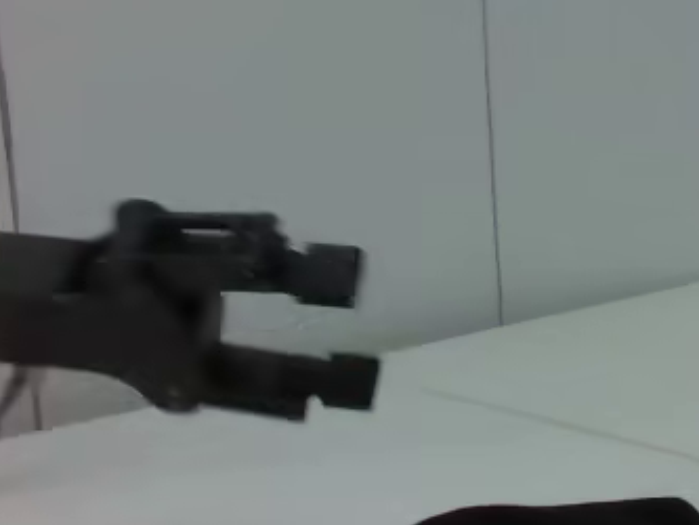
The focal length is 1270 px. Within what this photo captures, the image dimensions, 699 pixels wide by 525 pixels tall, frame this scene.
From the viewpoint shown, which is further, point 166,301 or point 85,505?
point 85,505

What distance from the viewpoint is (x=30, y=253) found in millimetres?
479

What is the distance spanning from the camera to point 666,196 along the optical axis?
1.162 m

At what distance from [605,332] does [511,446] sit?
313 millimetres

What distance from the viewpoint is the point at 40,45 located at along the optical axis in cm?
86.2

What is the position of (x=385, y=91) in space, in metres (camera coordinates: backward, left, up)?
(-0.999, -0.028, 0.135)

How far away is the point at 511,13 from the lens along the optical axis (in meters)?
1.049

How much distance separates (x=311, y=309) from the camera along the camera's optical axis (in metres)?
0.993

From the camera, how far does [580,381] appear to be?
850 mm

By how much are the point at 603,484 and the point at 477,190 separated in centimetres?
45.8

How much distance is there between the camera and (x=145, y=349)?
18.56 inches

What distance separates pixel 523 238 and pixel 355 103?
203 millimetres

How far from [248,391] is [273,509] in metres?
0.170

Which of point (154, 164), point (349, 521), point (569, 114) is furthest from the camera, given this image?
point (569, 114)

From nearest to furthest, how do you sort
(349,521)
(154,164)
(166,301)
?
(166,301)
(349,521)
(154,164)

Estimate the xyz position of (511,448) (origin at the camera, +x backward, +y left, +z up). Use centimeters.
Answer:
(-70.8, -9.0, -10.4)

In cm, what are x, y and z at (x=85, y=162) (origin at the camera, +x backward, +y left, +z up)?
(-88.8, 18.1, 6.9)

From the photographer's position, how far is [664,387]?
31.94 inches

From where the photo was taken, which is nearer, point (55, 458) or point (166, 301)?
point (166, 301)

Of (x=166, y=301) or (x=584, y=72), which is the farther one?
(x=584, y=72)

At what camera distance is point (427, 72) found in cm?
101.6

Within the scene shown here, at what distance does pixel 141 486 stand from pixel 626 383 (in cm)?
32.5

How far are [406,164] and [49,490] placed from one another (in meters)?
0.424
